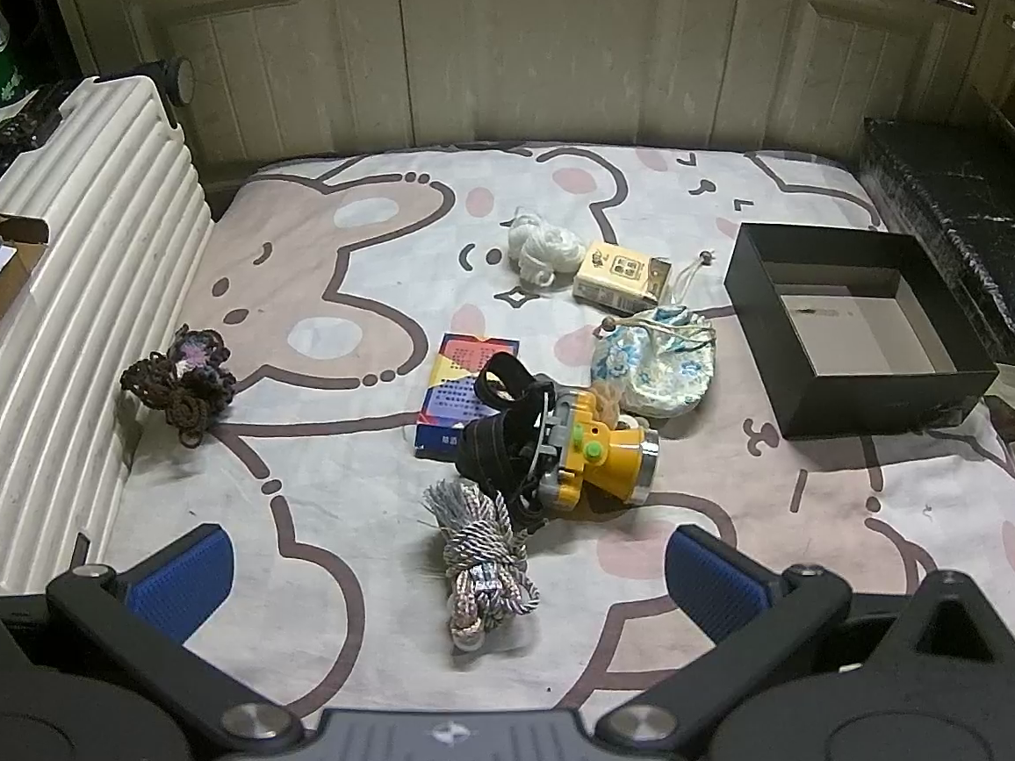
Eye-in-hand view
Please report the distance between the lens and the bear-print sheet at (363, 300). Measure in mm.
Somewhere near 566 mm.
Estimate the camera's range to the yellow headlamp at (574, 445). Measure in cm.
I'd estimate 39.7 cm.
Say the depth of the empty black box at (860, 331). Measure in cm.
That's 50.3 cm.
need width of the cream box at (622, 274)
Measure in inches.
Something like 2.8 in.
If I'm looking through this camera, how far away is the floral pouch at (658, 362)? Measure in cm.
About 47.1 cm from the camera.
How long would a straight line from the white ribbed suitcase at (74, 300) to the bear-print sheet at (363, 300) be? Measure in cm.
Around 24.5 cm.
